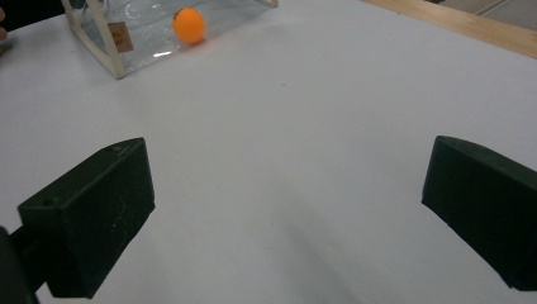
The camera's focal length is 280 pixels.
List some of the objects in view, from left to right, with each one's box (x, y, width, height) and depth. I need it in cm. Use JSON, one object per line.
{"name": "clear plastic box", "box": [62, 0, 217, 79], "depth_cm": 30.4}
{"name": "orange ball", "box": [172, 8, 33, 36], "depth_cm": 33.4}

